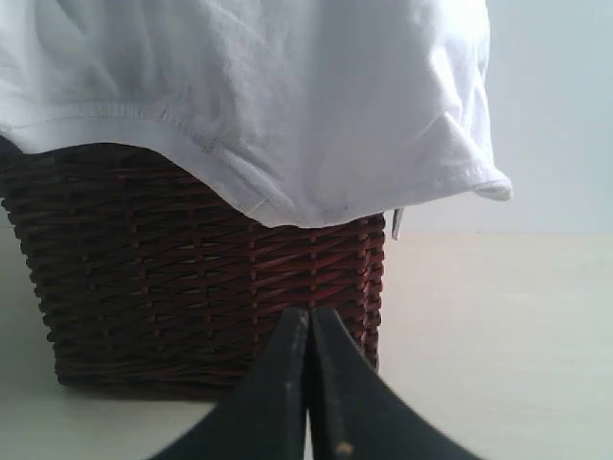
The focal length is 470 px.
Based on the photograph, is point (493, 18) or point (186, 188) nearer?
point (186, 188)

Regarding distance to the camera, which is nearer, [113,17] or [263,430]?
[263,430]

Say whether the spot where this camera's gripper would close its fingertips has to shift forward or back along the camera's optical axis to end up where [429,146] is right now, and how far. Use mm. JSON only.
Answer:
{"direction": "forward", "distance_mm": 150}

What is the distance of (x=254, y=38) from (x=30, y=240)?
0.738 ft

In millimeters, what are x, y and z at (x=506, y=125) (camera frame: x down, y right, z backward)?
(-112, 266, -626)

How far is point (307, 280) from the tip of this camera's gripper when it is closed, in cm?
21.1

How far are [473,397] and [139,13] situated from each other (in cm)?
36.8

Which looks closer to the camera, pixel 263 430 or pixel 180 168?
pixel 263 430

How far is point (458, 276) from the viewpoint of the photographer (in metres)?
0.560

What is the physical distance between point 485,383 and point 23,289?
0.501m

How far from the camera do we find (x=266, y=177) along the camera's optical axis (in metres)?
0.289

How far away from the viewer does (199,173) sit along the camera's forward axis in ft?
0.954

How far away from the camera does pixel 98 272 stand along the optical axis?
13.60 inches

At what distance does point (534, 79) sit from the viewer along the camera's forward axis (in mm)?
597

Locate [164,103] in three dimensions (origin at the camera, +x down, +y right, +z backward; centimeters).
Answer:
(-6.4, -8.4, -28.4)

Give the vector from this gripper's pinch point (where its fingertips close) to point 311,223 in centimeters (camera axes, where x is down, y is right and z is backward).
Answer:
(-2.5, 0.4, -17.7)

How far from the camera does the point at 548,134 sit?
623mm

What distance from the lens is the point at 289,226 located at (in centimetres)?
31.4

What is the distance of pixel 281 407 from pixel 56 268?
0.333 meters

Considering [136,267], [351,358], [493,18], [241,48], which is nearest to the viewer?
[351,358]

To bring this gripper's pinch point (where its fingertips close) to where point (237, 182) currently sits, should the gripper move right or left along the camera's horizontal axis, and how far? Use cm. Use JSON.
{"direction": "left", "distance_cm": 4.2}

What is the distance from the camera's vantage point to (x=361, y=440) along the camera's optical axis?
0.212 ft

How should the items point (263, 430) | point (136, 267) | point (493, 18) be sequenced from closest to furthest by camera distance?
1. point (263, 430)
2. point (136, 267)
3. point (493, 18)

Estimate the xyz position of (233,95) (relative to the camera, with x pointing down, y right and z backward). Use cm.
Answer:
(-6.6, -4.1, -27.3)

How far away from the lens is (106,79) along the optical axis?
28.1 cm

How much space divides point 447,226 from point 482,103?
0.416m

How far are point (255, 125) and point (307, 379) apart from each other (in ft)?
0.660
